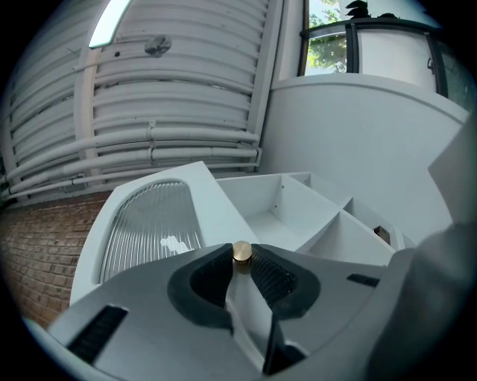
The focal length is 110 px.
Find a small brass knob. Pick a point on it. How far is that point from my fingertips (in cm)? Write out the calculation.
Where the fingertips would meet: pixel (248, 240), depth ~ 11.0 cm
Small brass knob: pixel (241, 251), depth ~ 8.3 cm
Ahead = object depth - fingertip depth = 8.3 - 11.0 = -2.7 cm
Right of the fingertips ~ -0.7 cm
Down from the fingertips ~ -0.3 cm
Distance = sqrt(ahead**2 + right**2 + down**2) = sqrt((-2.7)**2 + (-0.7)**2 + (-0.3)**2) = 2.8 cm
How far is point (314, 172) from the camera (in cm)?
84.1
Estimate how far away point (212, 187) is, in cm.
19.5
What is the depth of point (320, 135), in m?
0.738
